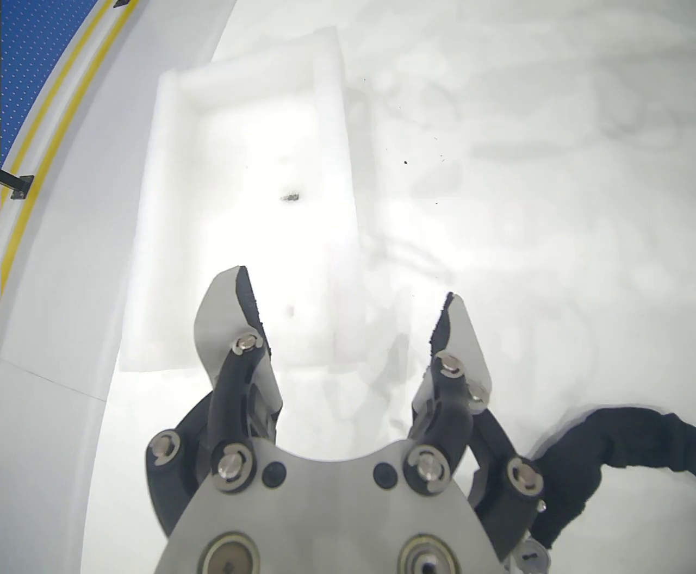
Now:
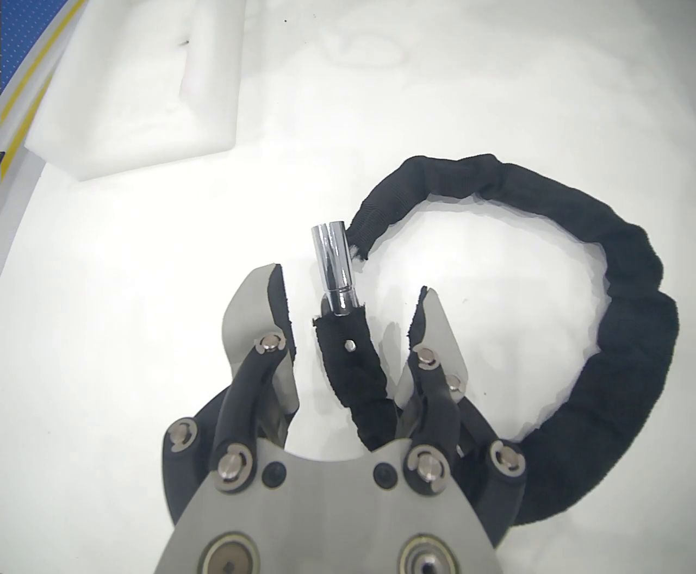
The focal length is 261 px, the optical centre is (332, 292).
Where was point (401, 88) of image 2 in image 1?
[566, 290]
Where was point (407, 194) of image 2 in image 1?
[592, 473]
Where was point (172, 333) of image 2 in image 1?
out of view
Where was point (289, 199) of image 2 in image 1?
hidden
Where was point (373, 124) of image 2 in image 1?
[536, 342]
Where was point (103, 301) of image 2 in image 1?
hidden
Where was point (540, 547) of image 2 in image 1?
out of view
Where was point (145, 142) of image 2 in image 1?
hidden
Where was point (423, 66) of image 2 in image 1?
[590, 255]
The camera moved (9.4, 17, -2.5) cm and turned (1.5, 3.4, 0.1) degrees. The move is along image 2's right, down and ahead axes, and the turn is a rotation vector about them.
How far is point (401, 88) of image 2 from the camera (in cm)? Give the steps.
Same point in image 1: (566, 290)
Lens distortion: too large to triangulate
Depth ≈ 20.6 cm
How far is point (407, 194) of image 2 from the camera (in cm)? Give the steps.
Same point in image 1: (592, 473)
Lens distortion: too large to triangulate
Depth ≈ 16.5 cm
